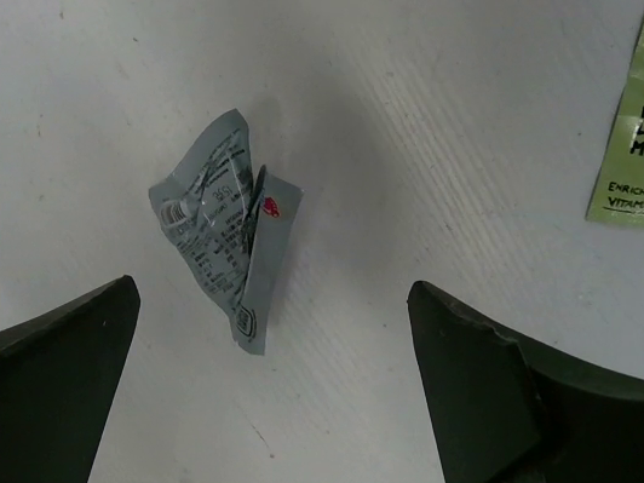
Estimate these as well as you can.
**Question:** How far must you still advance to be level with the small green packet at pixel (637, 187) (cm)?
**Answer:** 6.4

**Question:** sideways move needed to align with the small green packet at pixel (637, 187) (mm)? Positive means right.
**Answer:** 154

